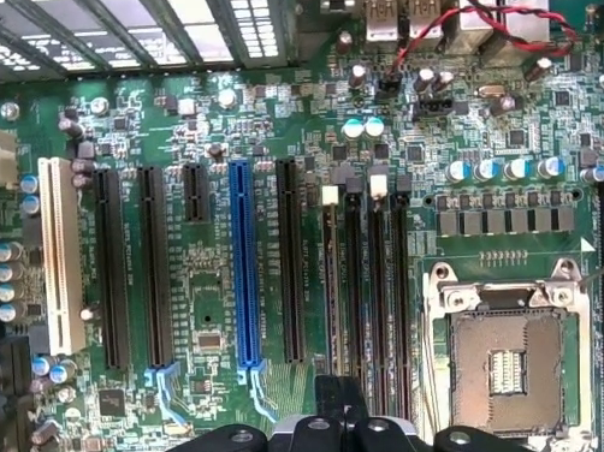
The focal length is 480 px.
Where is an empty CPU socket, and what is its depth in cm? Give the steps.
Pixel: (508, 363)
Opposite edges: (455, 373), (561, 373)
Span in the image = 561 - 455 = 106 px
True span: about 4.8 cm
Depth = focal length * true span / span in the image = 480 * 4.8 / 106 = 21.7 cm
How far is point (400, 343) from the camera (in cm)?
21.2
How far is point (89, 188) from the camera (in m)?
0.212
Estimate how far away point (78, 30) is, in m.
0.171
